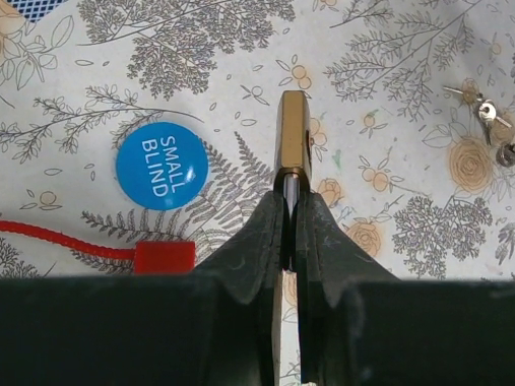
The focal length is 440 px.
the blue SMALL BLIND chip how wide
Report lengths in mm.
49 mm
